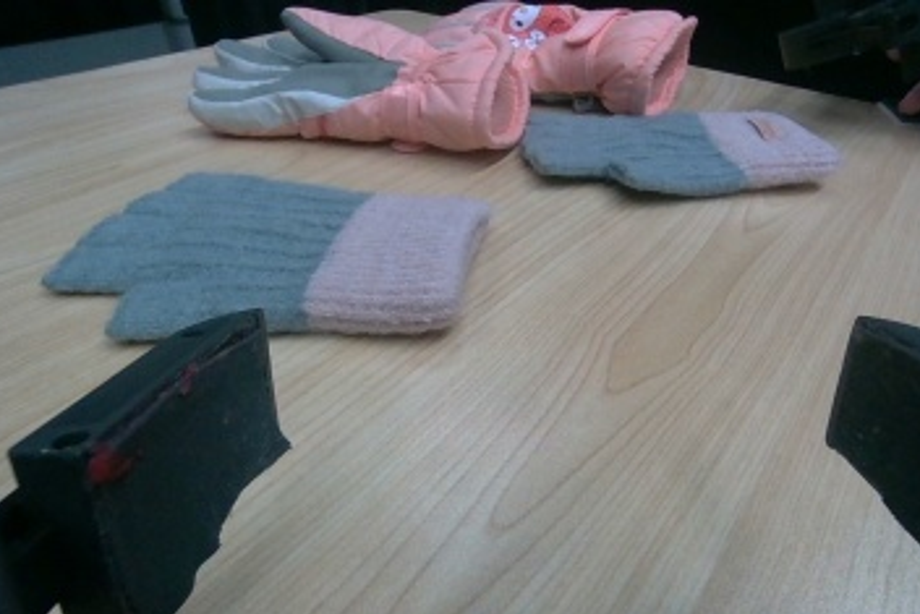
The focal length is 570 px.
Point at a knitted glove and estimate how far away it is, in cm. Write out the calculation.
Position in the image: (346, 259)
Endpoints: (60, 259), (473, 251)
Apparent size = √((473 - 60)² + (259 - 251)²) = 413 px
Actual size ≈ 15.7 cm
Depth = focal length × actual size / apparent size = 570 × 15.7 / 413 = 21.7 cm
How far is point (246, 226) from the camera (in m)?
0.23
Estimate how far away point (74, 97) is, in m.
0.38
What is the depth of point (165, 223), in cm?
23.3
